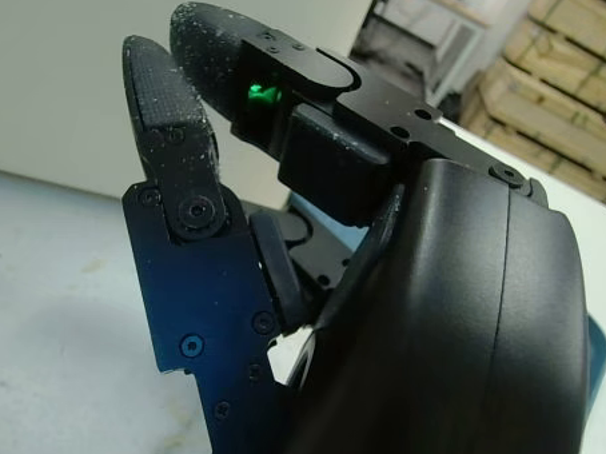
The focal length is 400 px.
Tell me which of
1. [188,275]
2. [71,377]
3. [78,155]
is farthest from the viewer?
[78,155]

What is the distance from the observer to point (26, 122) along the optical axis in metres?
0.184

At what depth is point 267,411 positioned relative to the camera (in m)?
0.075

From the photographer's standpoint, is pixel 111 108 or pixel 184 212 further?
pixel 111 108

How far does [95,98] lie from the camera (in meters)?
0.182

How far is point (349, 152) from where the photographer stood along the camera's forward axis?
93 millimetres

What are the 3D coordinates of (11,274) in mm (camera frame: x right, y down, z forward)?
(-124, 20, 167)

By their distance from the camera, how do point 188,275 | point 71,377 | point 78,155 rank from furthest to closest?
point 78,155, point 71,377, point 188,275

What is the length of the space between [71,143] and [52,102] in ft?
0.066

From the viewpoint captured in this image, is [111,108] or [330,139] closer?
[330,139]

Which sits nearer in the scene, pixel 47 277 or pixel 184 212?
pixel 184 212

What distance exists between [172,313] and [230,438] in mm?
26

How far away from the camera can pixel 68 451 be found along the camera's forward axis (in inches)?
5.04

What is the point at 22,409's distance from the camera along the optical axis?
0.433 feet

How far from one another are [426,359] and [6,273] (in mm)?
180

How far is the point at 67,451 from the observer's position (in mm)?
128

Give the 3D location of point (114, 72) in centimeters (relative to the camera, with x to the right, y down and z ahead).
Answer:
(-8.2, -6.6, 17.6)

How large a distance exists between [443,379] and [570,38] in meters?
3.051

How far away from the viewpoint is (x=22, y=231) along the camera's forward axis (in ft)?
0.606

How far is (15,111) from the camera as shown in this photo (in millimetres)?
181

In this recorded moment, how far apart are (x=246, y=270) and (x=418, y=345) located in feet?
0.119

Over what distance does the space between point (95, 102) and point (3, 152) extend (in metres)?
0.054

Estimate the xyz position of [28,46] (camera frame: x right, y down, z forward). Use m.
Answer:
(-0.112, -0.074, 0.166)
